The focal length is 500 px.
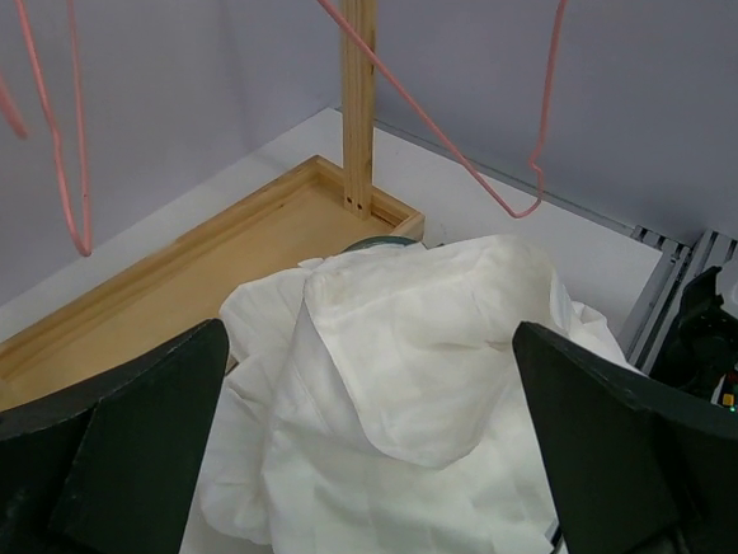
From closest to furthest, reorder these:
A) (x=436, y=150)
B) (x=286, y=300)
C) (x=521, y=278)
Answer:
1. (x=521, y=278)
2. (x=286, y=300)
3. (x=436, y=150)

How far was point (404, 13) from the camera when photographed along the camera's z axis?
92.1 centimetres

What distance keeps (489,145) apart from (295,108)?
0.39 m

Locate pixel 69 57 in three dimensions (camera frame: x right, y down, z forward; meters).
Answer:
(-0.372, -0.272, 0.613)

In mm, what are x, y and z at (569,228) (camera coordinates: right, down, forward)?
(331, -81, 806)

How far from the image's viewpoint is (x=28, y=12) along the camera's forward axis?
1.831 ft

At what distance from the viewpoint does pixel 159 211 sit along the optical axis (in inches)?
32.61

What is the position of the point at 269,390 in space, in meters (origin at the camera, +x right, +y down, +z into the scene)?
(-0.085, 0.098, 0.428)

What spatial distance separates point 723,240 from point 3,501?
3.158 ft

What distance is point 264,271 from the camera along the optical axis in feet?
2.41

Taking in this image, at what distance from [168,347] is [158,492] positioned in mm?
33

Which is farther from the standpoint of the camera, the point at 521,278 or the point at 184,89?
the point at 184,89

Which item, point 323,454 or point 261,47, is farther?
point 261,47

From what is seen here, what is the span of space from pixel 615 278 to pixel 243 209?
574 millimetres

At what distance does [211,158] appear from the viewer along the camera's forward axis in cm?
87.0

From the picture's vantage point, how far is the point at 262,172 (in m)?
0.90

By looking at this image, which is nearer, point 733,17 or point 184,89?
point 733,17

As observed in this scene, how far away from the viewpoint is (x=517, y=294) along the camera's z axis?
456 mm

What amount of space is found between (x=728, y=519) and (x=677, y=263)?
2.796 ft

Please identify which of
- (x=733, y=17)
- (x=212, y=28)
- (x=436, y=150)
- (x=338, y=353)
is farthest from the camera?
(x=436, y=150)

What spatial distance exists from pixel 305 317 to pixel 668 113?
0.68 m

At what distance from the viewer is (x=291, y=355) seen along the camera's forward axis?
0.39m

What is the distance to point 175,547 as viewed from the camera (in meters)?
0.11
